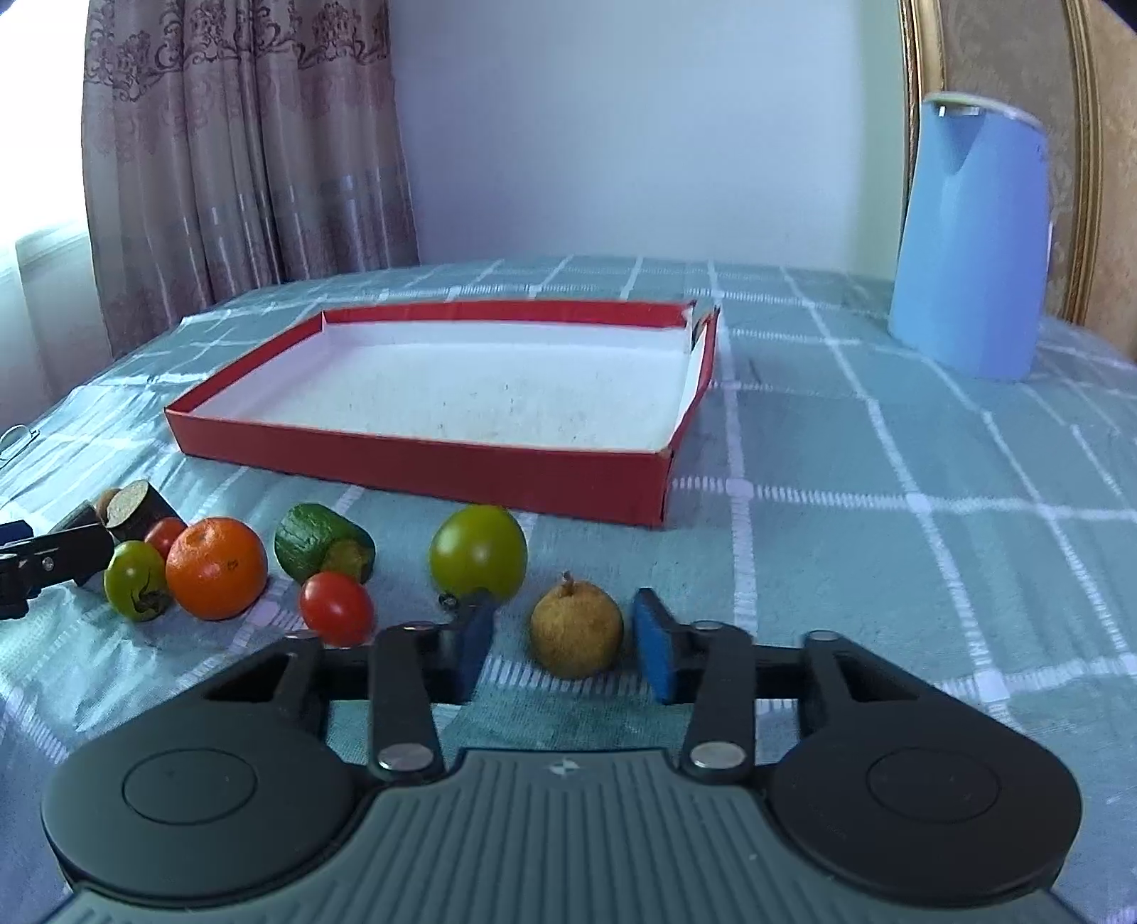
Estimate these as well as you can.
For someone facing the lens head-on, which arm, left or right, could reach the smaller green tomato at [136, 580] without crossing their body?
Right.
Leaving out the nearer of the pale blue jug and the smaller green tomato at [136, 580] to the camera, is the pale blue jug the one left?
Yes.
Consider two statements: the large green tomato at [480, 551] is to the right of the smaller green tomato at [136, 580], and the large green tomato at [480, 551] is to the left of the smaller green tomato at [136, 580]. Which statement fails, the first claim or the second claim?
The second claim.
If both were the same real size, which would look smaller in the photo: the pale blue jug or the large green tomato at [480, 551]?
The pale blue jug.
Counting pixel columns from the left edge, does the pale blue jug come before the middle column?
No.
